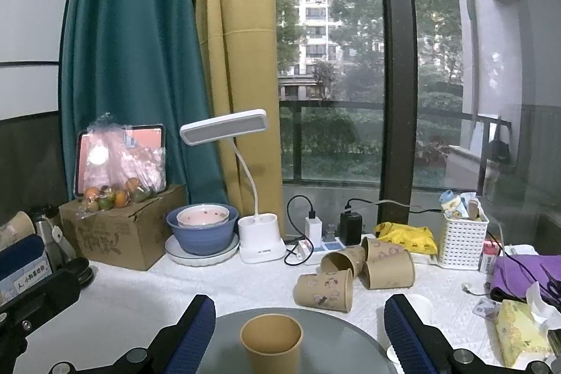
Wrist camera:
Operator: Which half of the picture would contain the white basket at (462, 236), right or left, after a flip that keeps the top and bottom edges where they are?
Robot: Left
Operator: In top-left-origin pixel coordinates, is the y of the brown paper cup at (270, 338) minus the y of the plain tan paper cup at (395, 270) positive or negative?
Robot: Positive
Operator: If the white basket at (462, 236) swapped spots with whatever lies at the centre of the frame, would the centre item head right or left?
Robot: Right
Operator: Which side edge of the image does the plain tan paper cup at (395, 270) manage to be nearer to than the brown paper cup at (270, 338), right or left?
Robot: Right
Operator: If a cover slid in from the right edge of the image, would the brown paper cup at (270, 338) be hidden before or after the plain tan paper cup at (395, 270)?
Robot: After
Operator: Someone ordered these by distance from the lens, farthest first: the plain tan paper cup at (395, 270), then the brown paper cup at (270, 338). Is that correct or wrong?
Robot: Correct
